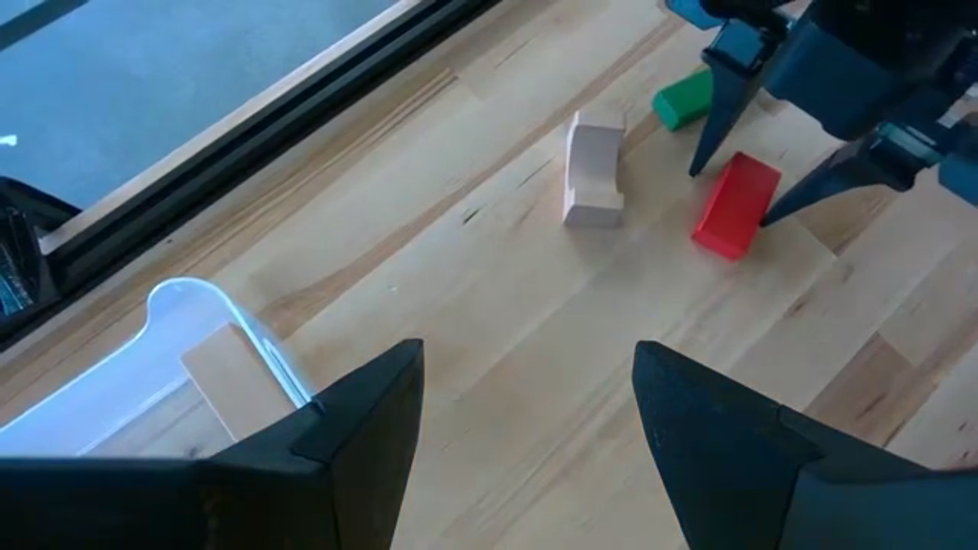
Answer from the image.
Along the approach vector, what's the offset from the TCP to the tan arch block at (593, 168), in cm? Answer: 21.2 centimeters.
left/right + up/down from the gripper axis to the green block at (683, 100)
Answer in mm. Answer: Right: 111 millimeters and up: 56 millimeters.
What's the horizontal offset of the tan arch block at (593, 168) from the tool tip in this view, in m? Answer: Right: 0.051 meters.
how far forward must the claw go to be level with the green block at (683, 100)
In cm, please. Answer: 23.9 centimeters.
